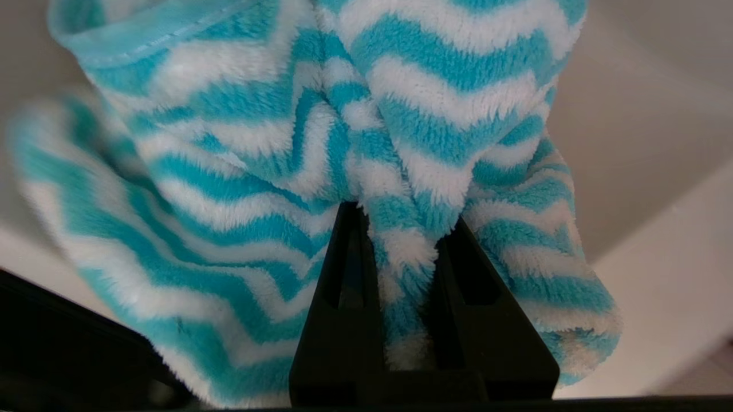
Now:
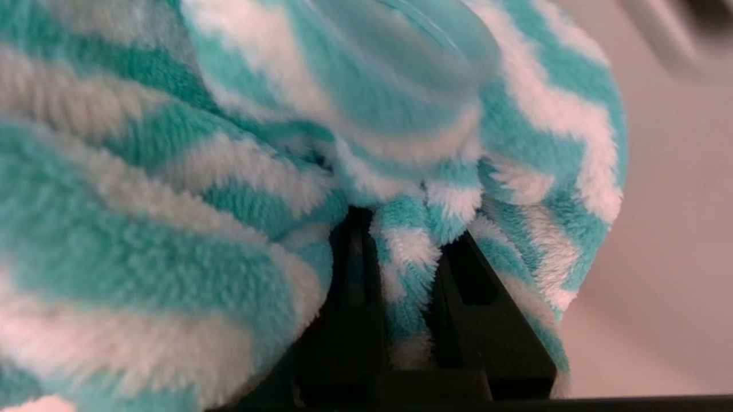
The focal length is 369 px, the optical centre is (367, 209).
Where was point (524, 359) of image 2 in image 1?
on the gripper
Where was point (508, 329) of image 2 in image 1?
on the gripper
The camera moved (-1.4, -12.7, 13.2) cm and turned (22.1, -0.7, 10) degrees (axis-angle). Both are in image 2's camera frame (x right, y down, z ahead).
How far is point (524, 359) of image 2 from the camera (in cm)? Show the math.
Match in image 1: it moves with the camera, so can't triangulate
Depth ~ 7.1 cm
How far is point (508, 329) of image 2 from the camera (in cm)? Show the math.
Match in image 1: it moves with the camera, so can't triangulate
Depth ~ 7.6 cm
